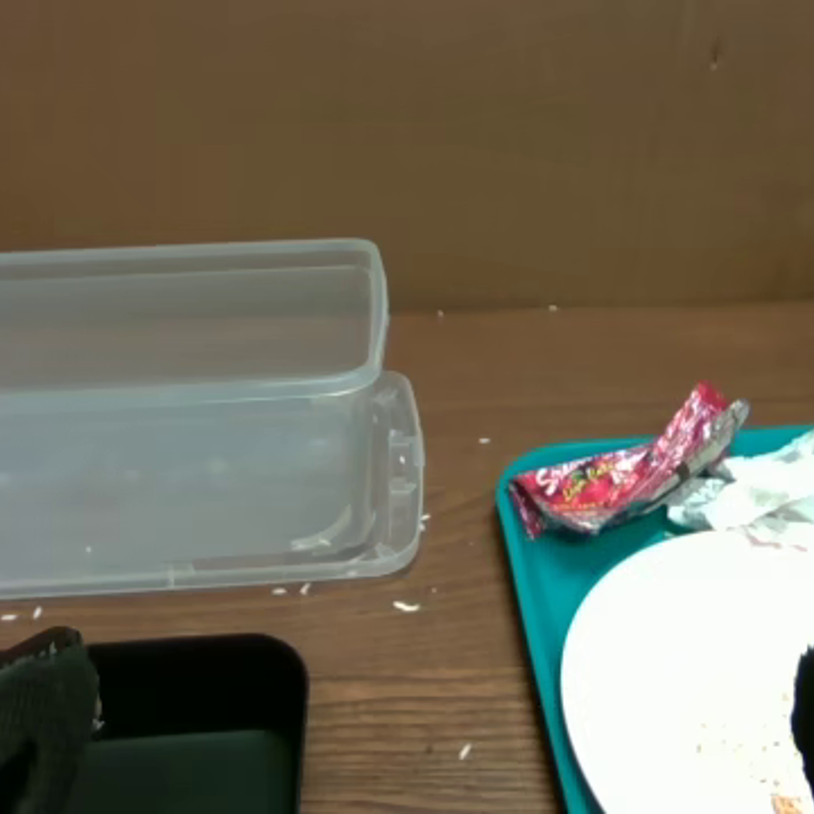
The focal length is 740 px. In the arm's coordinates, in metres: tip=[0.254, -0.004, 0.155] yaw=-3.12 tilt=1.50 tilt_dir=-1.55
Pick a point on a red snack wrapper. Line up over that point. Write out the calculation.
Red snack wrapper: pixel (584, 496)
Spot straight below the gripper: below the picture
Gap right in the picture ~ 0.069 m
Gap up in the picture ~ 0.229 m
Picture right, in the arm's axes = (cos(yaw), sin(yaw)) = (cos(-3.12), sin(-3.12)) = (-1.000, -0.022)
Picture up, in the arm's axes = (-sin(yaw), cos(yaw)) = (0.022, -1.000)
Move = gap right * picture right + gap up * picture up = 0.069 * (-1.000, -0.022) + 0.229 * (0.022, -1.000) = (-0.064, -0.231) m
Goal = tip + move = (0.254, -0.004) + (-0.064, -0.231) = (0.190, -0.235) m
Distance to move = sqrt((-0.064)**2 + (-0.231)**2) = 0.240 m
Lined up before the move (within 0.02 m)? 0.240 >= 0.02, so no
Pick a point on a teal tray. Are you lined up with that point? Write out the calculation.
Teal tray: pixel (559, 564)
Spot straight below the gripper: below the picture
Gap right in the picture ~ 0.054 m
Gap up in the picture ~ 0.199 m
Picture right, in the arm's axes = (cos(yaw), sin(yaw)) = (cos(-3.12), sin(-3.12)) = (-1.000, -0.022)
Picture up, in the arm's axes = (-sin(yaw), cos(yaw)) = (0.022, -1.000)
Move = gap right * picture right + gap up * picture up = 0.054 * (-1.000, -0.022) + 0.199 * (0.022, -1.000) = (-0.050, -0.200) m
Goal = tip + move = (0.254, -0.004) + (-0.050, -0.200) = (0.204, -0.204) m
Distance to move = sqrt((-0.050)**2 + (-0.200)**2) = 0.206 m
Lined up (within 0.02 m)? 0.206 >= 0.02, so no
